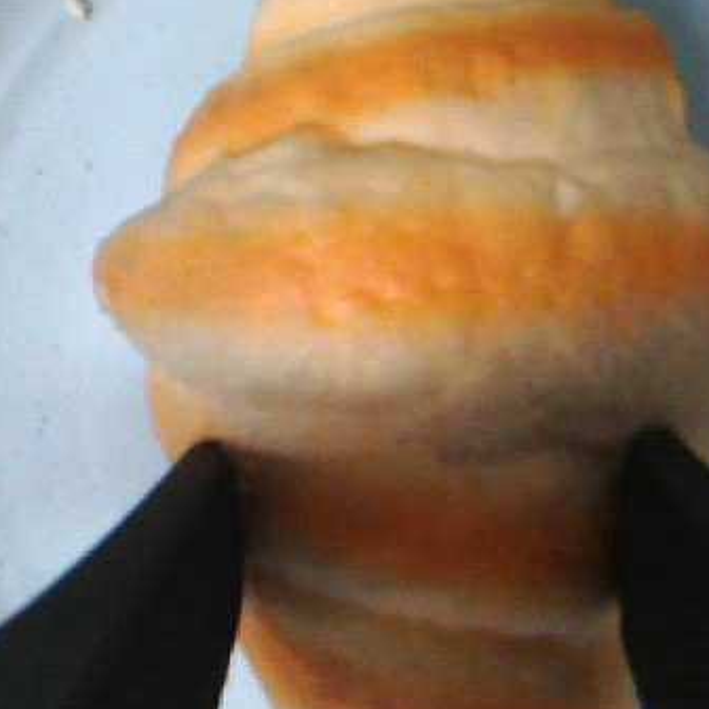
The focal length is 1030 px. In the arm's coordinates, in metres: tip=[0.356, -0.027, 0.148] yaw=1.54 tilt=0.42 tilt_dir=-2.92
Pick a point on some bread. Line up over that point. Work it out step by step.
Bread: pixel (439, 281)
Where the gripper would land: (444, 518)
Offset right in the image ~ 0.002 m
Offset up in the image ~ 0.027 m
Image right, in the arm's axes = (cos(yaw), sin(yaw)) = (cos(1.54), sin(1.54)) = (0.031, 1.000)
Image up, in the arm's axes = (-sin(yaw), cos(yaw)) = (-1.000, 0.031)
Move = offset right * image right + offset up * image up = 0.002 * (0.031, 1.000) + 0.027 * (-1.000, 0.031) = (-0.027, 0.003) m
Target = tip + move = (0.356, -0.027) + (-0.027, 0.003) = (0.329, -0.024) m
Distance to move = sqrt((-0.027)**2 + 0.003**2) = 0.027 m
Lined up to begin with (within 0.02 m)? 0.027 >= 0.02, so no
